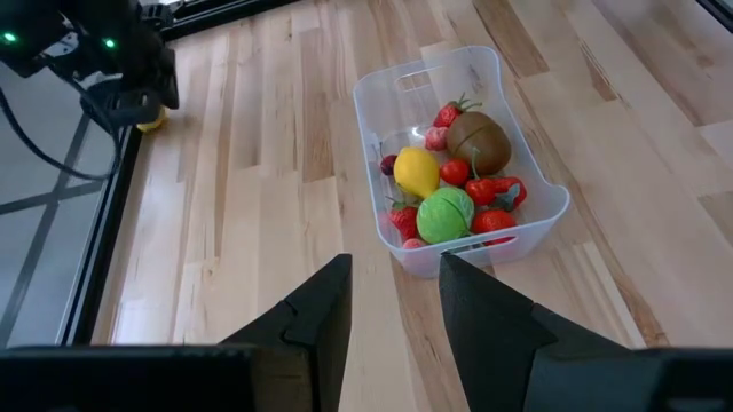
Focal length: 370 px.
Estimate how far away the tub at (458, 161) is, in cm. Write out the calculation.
Real size ~ 20.1 cm
Edges: (429, 58), (487, 265)
Size in pixels = sqrt((487 - 429)**2 + (265 - 58)**2) = 215 px
Distance from the camera = focal length * real size / size in pixels = 370 * 20.1 / 215 = 34.6 cm
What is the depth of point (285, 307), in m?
0.071
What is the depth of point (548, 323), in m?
0.067
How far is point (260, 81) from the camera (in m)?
0.518
